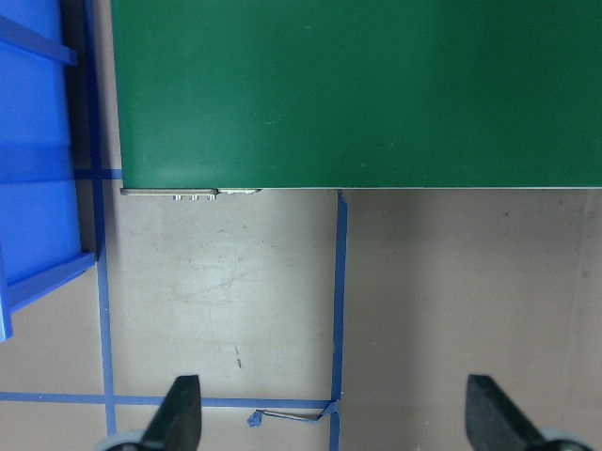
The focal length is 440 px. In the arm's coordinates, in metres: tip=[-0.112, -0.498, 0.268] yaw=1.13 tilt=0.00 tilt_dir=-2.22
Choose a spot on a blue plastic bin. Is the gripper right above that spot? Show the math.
Blue plastic bin: pixel (42, 257)
Where the gripper would land: (319, 253)
Gap right in the image ≈ -0.233 m
Gap up in the image ≈ 0.014 m
Image right, in the arm's axes = (cos(yaw), sin(yaw)) = (cos(1.13), sin(1.13)) = (0.427, 0.904)
Image up, in the arm's axes = (-sin(yaw), cos(yaw)) = (-0.904, 0.427)
Move = gap right × image right + gap up × image up = -0.233 × (0.427, 0.904) + 0.014 × (-0.904, 0.427) = (-0.112, -0.205) m
Goal = tip + move = (-0.112, -0.498) + (-0.112, -0.205) = (-0.224, -0.703) m
Length of the move = √((-0.112)² + (-0.205)²) = 0.234 m
Lined up (within 0.02 m)? 0.234 ≥ 0.02, so no
